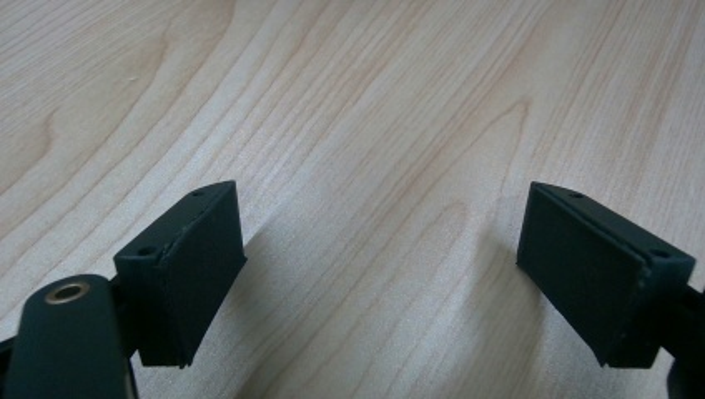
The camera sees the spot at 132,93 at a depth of 128mm.
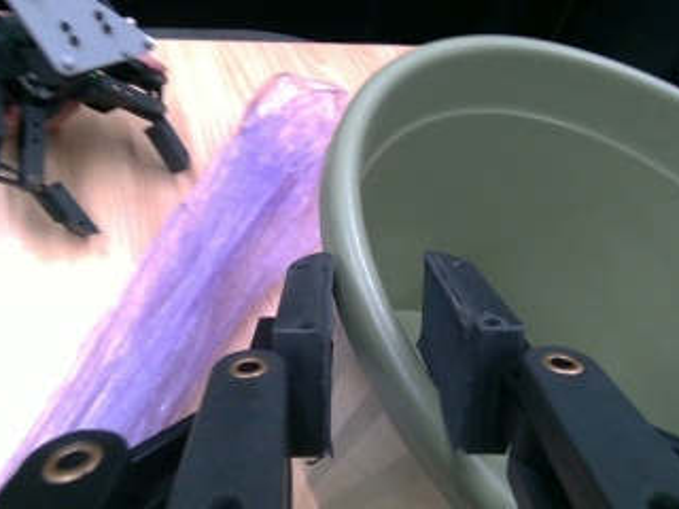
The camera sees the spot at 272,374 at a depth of 67mm.
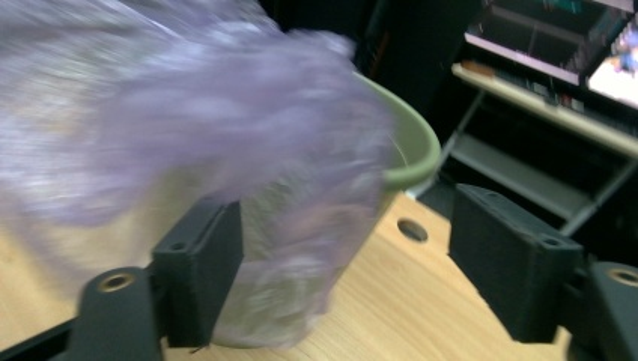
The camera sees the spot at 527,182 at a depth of 1823mm.
